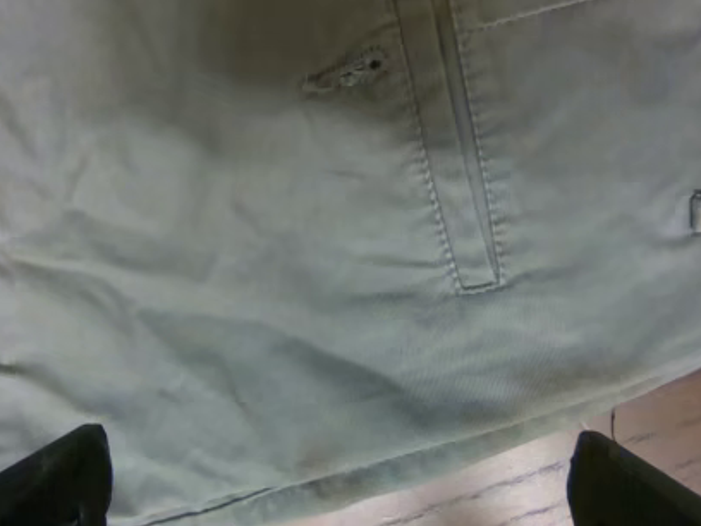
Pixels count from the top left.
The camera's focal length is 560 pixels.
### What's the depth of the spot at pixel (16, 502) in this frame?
68 mm

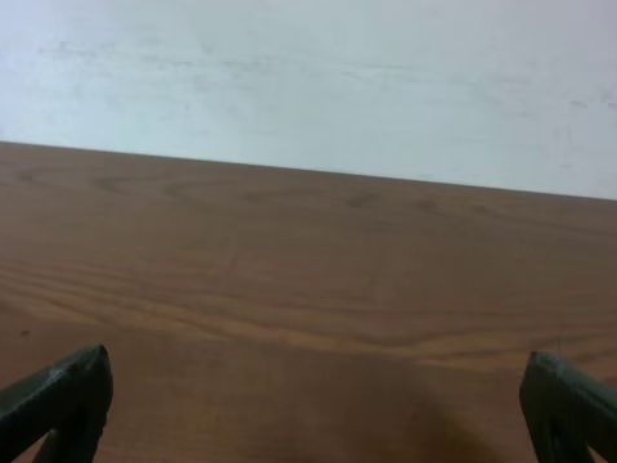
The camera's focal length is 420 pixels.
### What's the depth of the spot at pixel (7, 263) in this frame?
391 mm

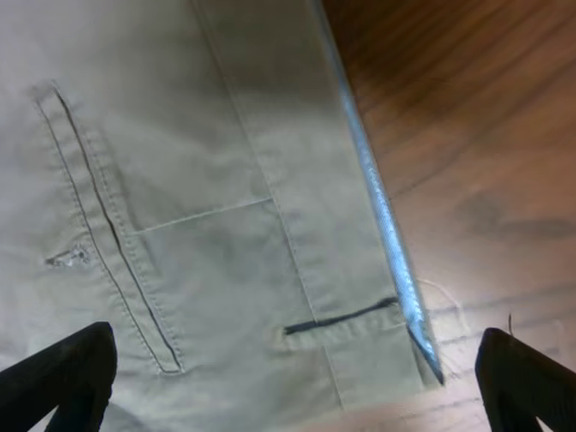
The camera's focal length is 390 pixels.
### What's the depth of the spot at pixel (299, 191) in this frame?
163 mm

